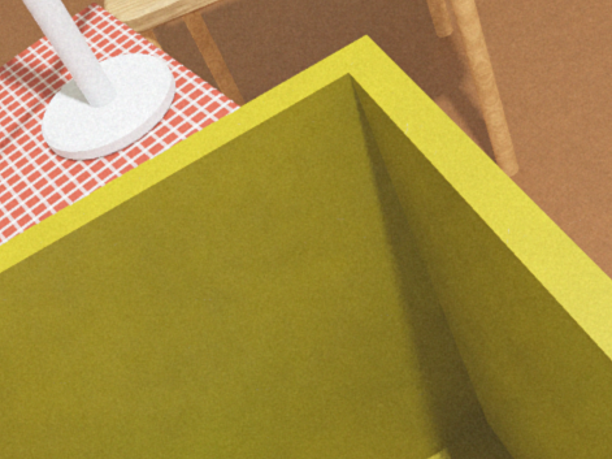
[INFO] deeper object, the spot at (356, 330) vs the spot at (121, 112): The spot at (121, 112)
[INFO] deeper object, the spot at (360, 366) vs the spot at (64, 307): The spot at (360, 366)
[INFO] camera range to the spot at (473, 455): 0.471 metres
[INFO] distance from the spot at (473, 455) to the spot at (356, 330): 0.108 metres
